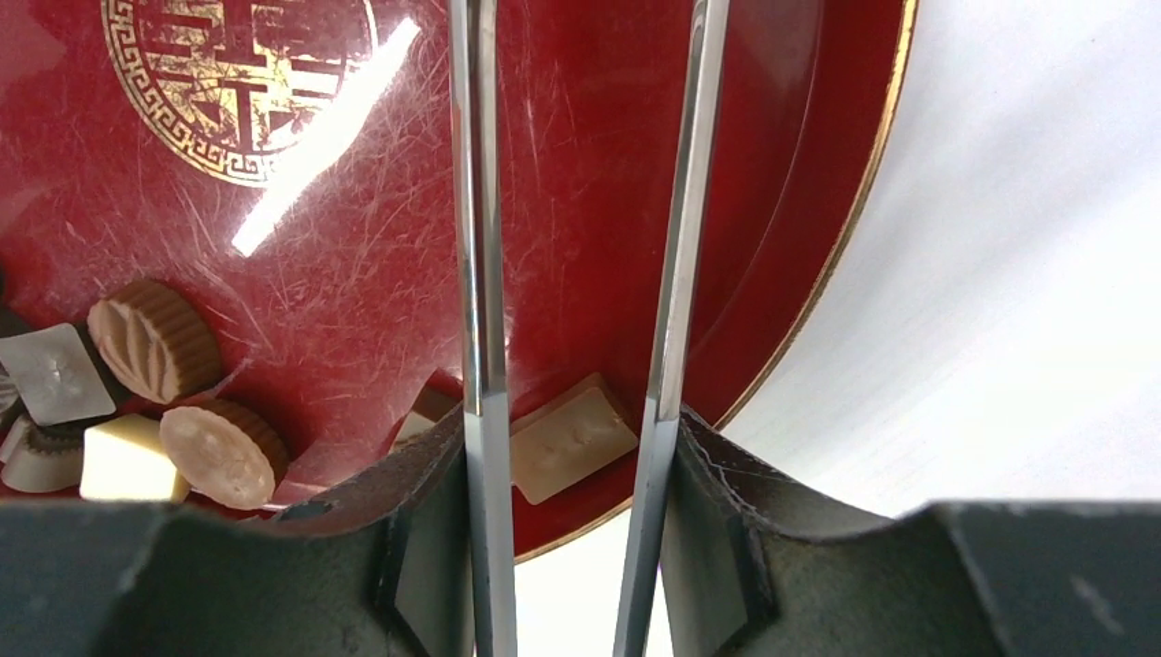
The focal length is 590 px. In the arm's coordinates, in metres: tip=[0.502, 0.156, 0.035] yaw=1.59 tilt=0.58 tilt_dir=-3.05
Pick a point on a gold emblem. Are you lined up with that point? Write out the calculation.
Gold emblem: at (236, 67)
Where the gripper would land: (573, 383)
Offset right in the picture ≈ -0.085 m
Offset up in the picture ≈ 0.080 m
Picture right, in the arm's axes = (cos(yaw), sin(yaw)) = (cos(1.59), sin(1.59)) = (-0.019, 1.000)
Picture up, in the arm's axes = (-sin(yaw), cos(yaw)) = (-1.000, -0.019)
Move = offset right × picture right + offset up × picture up = -0.085 × (-0.019, 1.000) + 0.080 × (-1.000, -0.019) = (-0.078, -0.087) m
New position = tip + move = (0.502, 0.156) + (-0.078, -0.087) = (0.424, 0.069) m
Length of the move = √((-0.078)² + (-0.087)²) = 0.117 m
Lined up (within 0.02 m)? 0.117 ≥ 0.02, so no
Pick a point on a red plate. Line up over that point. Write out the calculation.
Red plate: at (186, 106)
Where the gripper would land: (573, 383)
Offset right in the picture ≈ -0.101 m
Offset up in the picture ≈ 0.071 m
Picture right, in the arm's axes = (cos(yaw), sin(yaw)) = (cos(1.59), sin(1.59)) = (-0.019, 1.000)
Picture up, in the arm's axes = (-sin(yaw), cos(yaw)) = (-1.000, -0.019)
Move = offset right × picture right + offset up × picture up = -0.101 × (-0.019, 1.000) + 0.071 × (-1.000, -0.019) = (-0.069, -0.102) m
New position = tip + move = (0.502, 0.156) + (-0.069, -0.102) = (0.433, 0.054) m
Length of the move = √((-0.069)² + (-0.102)²) = 0.123 m
Already lined up (within 0.02 m)? 0.123 ≥ 0.02, so no
